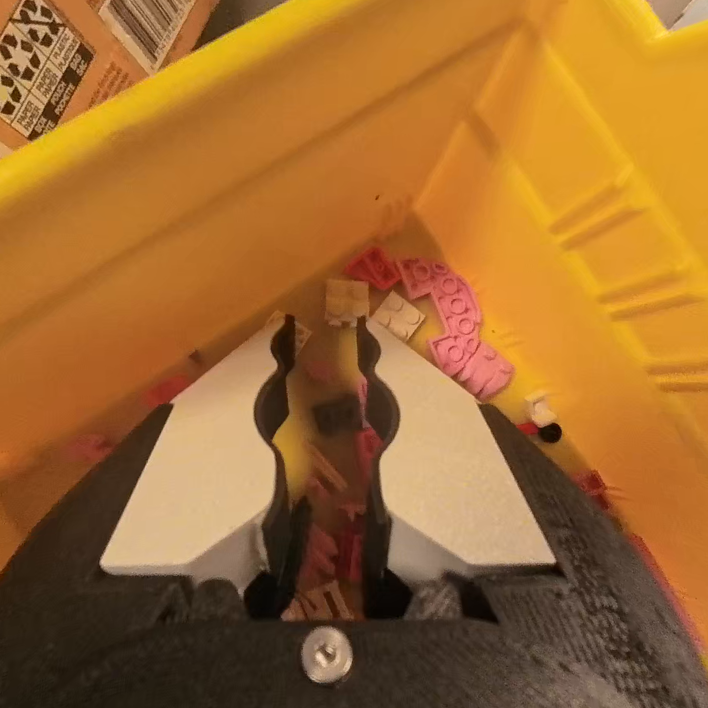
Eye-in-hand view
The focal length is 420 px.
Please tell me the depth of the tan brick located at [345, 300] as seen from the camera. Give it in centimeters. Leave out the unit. 15.9
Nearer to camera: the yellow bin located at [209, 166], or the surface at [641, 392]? yellow bin located at [209, 166]
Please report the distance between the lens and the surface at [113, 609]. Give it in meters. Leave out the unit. 0.055
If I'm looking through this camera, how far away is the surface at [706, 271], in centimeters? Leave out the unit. 9.5
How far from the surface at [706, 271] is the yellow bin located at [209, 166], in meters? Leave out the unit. 0.104
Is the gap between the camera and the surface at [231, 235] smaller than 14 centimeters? yes
